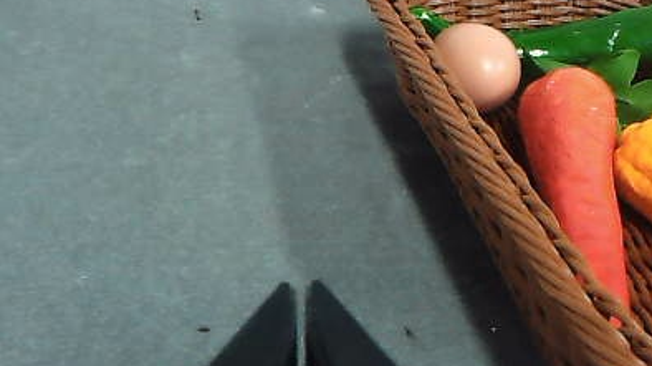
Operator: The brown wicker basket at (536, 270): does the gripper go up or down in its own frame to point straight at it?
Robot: Down
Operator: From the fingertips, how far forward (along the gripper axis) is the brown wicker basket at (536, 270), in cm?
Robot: 8.9cm
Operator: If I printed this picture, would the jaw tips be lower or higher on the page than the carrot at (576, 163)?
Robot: Lower
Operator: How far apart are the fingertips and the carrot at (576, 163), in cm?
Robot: 20.9cm
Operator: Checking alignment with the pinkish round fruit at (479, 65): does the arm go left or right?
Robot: Right
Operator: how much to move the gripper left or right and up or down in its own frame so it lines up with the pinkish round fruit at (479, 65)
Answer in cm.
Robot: Right 8.3cm / down 2.8cm
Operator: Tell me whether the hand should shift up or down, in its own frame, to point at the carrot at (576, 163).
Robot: Down
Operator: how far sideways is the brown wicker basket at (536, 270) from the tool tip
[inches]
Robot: Right 2.7in
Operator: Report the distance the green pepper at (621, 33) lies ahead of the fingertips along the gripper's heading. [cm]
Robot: 27.5cm
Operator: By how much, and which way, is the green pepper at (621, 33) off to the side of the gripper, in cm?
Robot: Right 16.3cm
